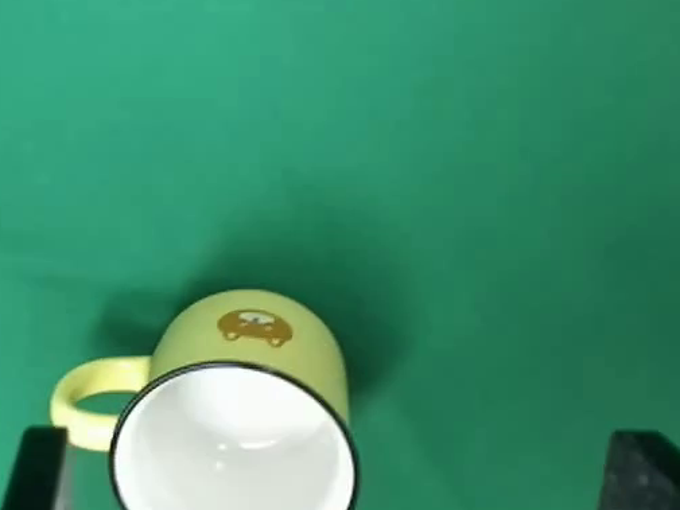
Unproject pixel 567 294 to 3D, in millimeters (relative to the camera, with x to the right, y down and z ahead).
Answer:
(92, 17, 435)

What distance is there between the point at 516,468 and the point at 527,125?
0.157 metres

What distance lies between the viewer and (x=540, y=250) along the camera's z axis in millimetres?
429

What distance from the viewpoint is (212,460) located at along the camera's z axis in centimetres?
42.9

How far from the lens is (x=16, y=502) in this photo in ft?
0.403

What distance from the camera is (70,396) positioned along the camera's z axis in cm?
39.7

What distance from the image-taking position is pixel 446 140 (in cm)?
41.2

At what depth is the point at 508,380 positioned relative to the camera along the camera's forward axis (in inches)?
17.70

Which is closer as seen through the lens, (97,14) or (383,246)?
(97,14)

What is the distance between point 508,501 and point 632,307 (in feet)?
0.349

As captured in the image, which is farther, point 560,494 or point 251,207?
point 560,494

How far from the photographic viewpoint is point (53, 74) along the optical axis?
1.312 feet

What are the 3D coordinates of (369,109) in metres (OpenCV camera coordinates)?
(0.010, -0.057, 0.408)

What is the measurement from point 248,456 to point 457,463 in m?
0.097

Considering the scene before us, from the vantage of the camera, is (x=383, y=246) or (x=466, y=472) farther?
(x=466, y=472)

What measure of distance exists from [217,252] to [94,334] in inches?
2.78

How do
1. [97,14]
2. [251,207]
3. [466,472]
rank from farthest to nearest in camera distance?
[466,472]
[251,207]
[97,14]

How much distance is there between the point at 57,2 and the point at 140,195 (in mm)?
85

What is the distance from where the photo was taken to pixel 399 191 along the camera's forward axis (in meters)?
0.419

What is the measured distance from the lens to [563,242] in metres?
0.428

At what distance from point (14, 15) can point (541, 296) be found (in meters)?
0.246

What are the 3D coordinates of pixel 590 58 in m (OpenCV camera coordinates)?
(0.091, -0.072, 0.403)

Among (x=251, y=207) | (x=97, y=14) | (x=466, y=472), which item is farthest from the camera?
(x=466, y=472)
